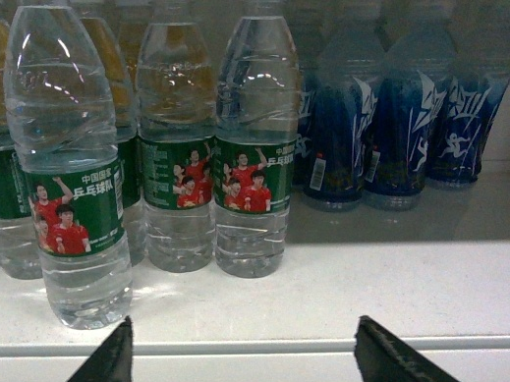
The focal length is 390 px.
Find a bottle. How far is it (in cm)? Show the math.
Position in the image: (59, 97)
Endpoints: (25, 172), (116, 152)
Span in pixels = √((116 - 25)² + (172 - 152)²) = 93 px
Actual span ≈ 5.4 cm
Depth = focal length × actual span / span in pixels = 390 × 5.4 / 93 = 22.6 cm
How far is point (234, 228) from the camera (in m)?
0.318
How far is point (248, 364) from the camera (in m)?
0.268
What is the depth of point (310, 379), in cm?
27.2
